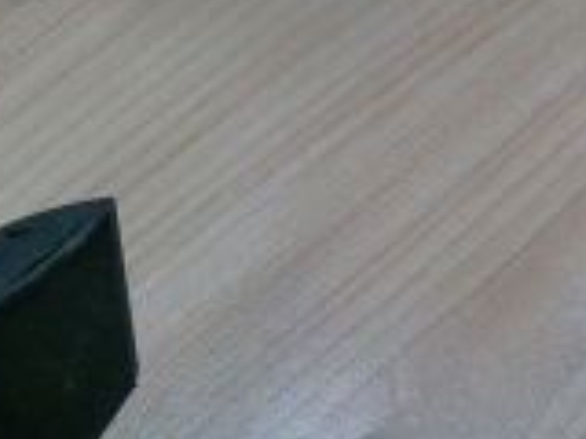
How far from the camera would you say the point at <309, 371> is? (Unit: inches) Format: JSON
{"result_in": 6.2}
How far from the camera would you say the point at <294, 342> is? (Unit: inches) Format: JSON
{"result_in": 6.4}
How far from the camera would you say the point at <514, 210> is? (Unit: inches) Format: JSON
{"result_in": 6.3}
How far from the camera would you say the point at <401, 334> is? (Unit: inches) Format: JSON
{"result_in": 6.1}
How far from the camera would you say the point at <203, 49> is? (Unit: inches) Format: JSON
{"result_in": 8.8}
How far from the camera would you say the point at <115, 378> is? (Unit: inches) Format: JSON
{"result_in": 3.7}
